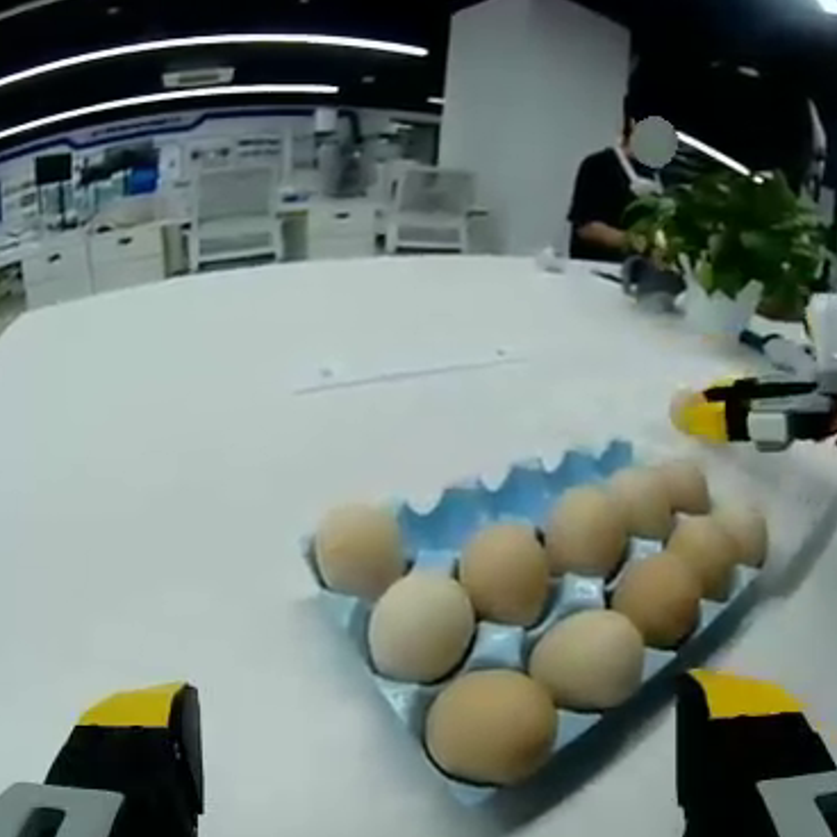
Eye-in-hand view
Across, is the smooth tan egg at <424, 622> bigger than 7 cm?
No.
Which of the smooth tan egg at <424, 622> and the blue egg tray is at the front, depth-wise?
Looks like the smooth tan egg.
